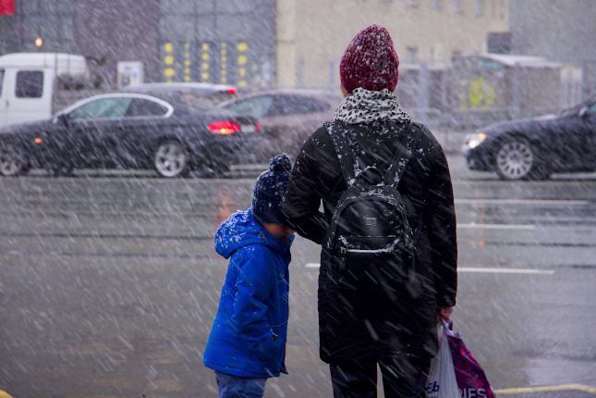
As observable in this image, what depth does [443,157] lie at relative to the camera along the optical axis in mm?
3279

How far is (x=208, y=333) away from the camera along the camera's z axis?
6426 millimetres

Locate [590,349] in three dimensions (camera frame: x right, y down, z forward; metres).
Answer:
(1.78, 0.91, 6.05)

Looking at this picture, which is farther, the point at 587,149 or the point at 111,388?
the point at 587,149

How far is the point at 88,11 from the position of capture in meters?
37.1

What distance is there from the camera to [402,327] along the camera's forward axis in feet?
10.5

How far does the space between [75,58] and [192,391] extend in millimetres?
19161

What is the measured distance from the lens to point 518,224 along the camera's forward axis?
11727mm

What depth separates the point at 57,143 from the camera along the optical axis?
17.9 m

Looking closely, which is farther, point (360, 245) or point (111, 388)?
point (111, 388)

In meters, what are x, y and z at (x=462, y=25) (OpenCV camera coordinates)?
(7.44, -7.83, 45.12)

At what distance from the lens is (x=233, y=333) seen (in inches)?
137

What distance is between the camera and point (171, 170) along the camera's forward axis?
58.6ft

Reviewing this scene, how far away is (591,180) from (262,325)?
49.4 feet

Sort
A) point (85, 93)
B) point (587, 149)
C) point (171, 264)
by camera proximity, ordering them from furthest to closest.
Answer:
point (85, 93)
point (587, 149)
point (171, 264)

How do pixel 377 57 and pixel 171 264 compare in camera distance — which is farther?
pixel 171 264

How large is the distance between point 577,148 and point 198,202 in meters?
6.76

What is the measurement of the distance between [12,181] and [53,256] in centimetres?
825

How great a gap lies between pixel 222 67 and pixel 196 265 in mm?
27961

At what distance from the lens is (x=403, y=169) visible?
10.4 ft

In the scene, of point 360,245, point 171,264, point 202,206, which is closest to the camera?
point 360,245

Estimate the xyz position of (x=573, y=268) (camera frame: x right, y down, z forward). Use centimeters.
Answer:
(243, 62, 880)

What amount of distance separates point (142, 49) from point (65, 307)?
99.8 feet
